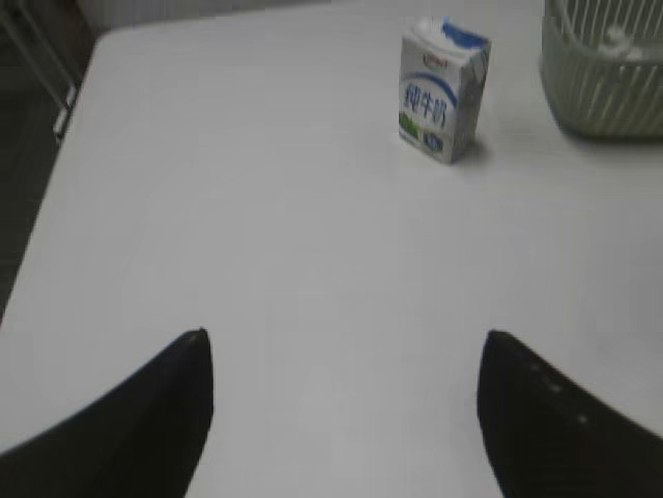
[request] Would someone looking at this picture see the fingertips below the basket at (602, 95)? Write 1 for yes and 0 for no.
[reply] 1
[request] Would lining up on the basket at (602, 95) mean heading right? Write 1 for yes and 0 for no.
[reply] 1
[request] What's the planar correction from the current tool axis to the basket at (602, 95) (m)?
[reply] right by 0.220; up by 0.031
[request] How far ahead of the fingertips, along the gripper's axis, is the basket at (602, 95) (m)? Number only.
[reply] 0.344
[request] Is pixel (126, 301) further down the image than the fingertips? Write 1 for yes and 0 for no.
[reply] 0
